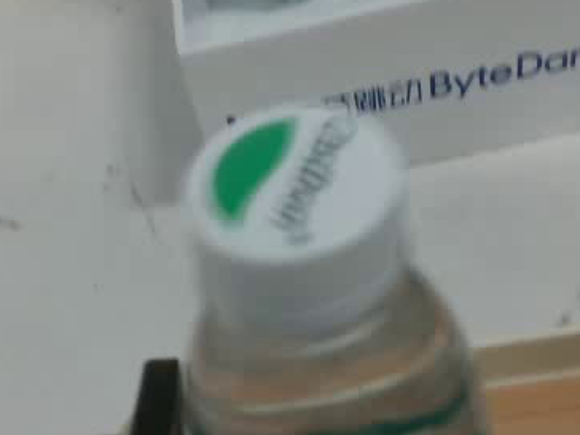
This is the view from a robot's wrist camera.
viewer distance to the point at (545, 306)	33.8 centimetres.
the point at (0, 169) depth	42.5 centimetres.
camera range to the point at (53, 368)	34.9 centimetres.
the point at (548, 50) z-depth	35.8 centimetres.
the point at (300, 15) observed depth	46.0 centimetres.
the point at (523, 3) distance to camera	34.2 centimetres.
depth of the point at (133, 274)	37.4 centimetres.
